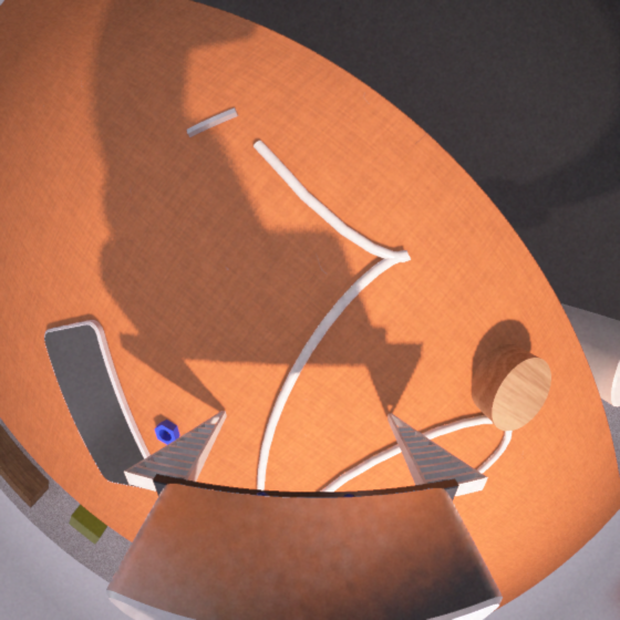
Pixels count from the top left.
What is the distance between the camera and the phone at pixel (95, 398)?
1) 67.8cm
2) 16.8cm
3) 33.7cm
2) 16.8cm
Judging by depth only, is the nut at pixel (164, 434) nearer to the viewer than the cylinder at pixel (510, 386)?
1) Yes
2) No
2) No
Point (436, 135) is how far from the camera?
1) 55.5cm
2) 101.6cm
1) 55.5cm
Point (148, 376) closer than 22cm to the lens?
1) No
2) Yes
2) Yes
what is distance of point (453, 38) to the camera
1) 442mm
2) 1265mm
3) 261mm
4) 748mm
3) 261mm
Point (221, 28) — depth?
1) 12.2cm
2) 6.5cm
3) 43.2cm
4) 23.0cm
1) 12.2cm
